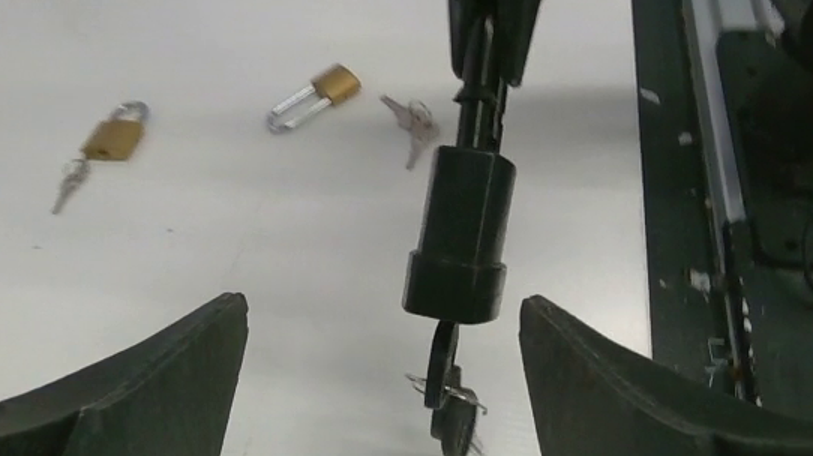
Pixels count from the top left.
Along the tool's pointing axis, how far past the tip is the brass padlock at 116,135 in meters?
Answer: 0.252m
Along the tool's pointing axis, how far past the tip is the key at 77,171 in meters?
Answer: 0.228m
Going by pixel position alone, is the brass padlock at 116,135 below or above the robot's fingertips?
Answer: above
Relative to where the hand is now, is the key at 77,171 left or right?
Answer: left
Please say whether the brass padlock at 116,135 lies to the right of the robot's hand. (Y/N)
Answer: N
